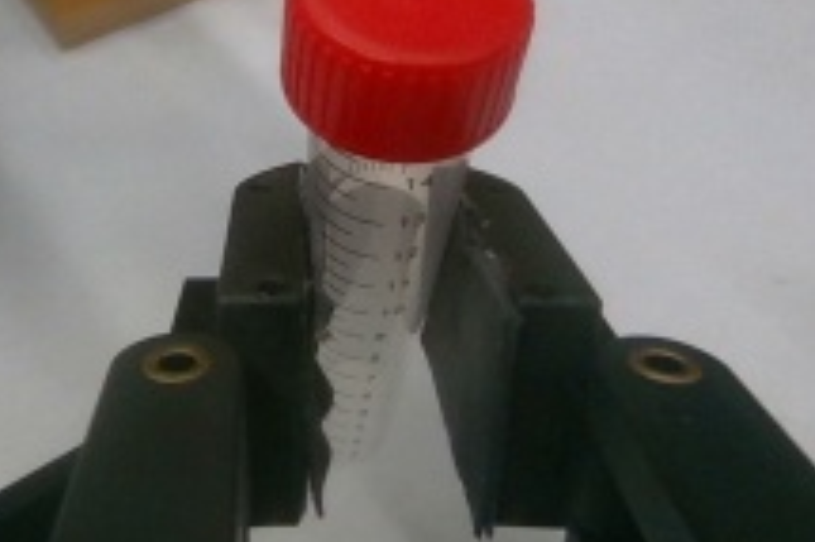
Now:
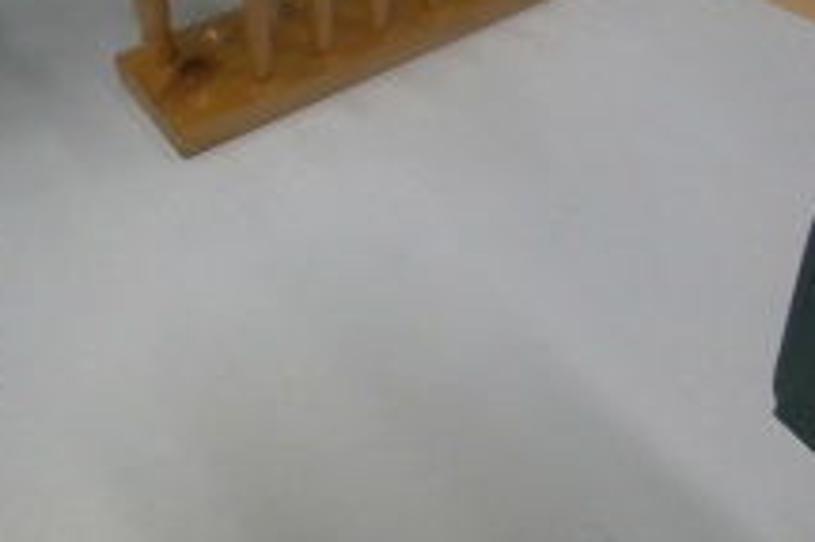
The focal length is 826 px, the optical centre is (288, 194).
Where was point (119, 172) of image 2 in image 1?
out of view
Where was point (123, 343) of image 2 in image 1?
out of view
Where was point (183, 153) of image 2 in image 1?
[62, 45]
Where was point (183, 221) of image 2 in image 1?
[59, 120]
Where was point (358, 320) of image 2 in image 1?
hidden
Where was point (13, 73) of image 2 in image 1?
out of view
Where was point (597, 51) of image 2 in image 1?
out of view
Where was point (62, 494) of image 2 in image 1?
out of view
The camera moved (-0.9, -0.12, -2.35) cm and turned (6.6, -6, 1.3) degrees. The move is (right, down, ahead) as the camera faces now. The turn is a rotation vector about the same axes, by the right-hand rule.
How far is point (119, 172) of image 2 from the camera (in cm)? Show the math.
In image 1: out of view, so can't triangulate
Estimated depth ≈ 33.4 cm
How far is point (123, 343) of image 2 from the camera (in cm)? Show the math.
In image 1: out of view, so can't triangulate
Estimated depth ≈ 27.5 cm
